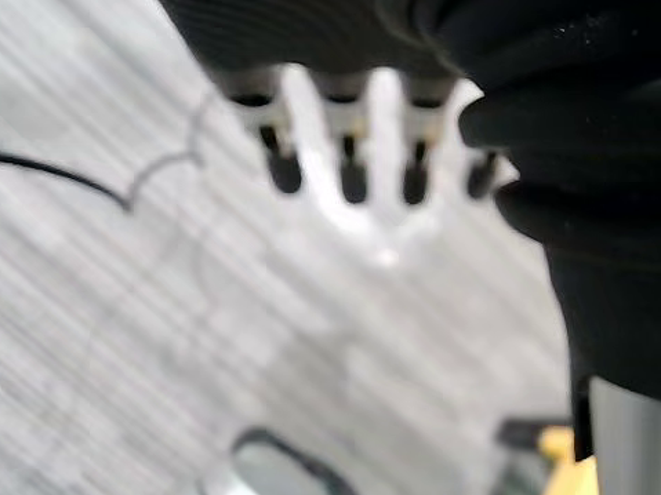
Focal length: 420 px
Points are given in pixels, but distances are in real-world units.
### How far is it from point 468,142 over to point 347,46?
41 millimetres

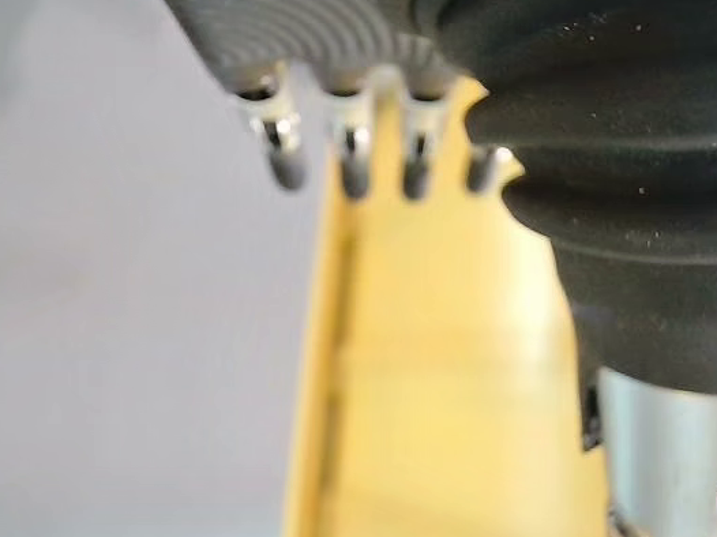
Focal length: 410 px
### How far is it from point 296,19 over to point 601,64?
62 millimetres

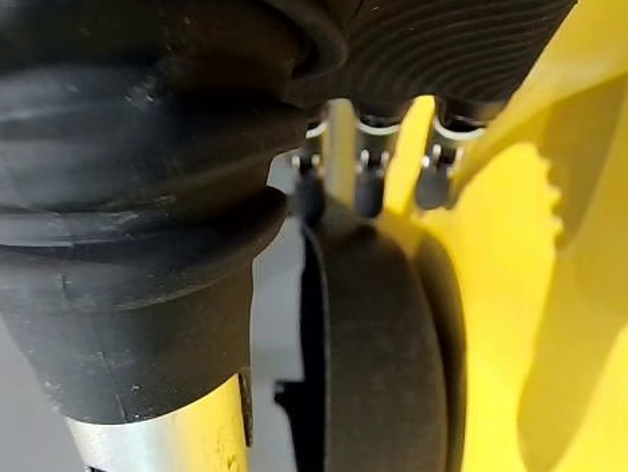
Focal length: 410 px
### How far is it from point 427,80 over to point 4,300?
90 millimetres

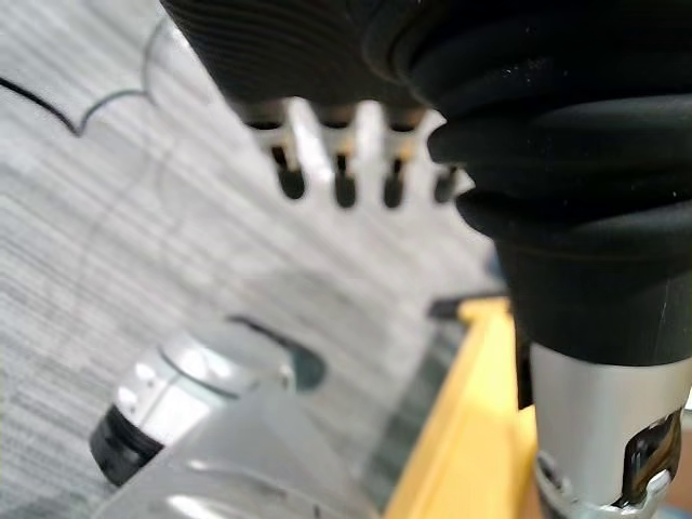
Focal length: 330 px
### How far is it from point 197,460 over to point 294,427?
60 millimetres

